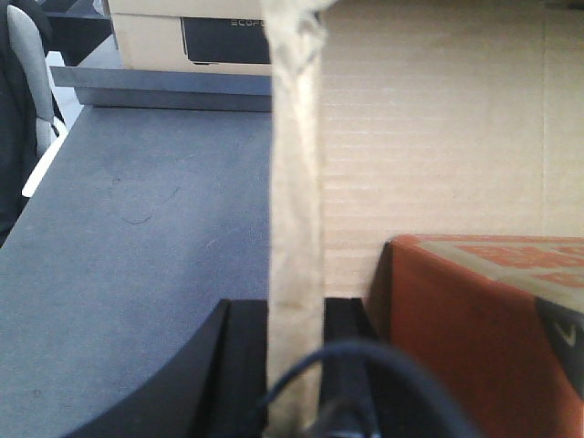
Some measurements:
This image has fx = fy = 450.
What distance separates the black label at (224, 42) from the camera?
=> 80.3 cm
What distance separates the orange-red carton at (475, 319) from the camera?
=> 15.9 cm
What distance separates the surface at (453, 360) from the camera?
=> 17.9 cm
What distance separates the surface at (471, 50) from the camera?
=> 25.8 cm
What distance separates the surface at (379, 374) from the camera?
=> 8.0 cm
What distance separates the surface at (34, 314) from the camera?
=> 55.0 cm
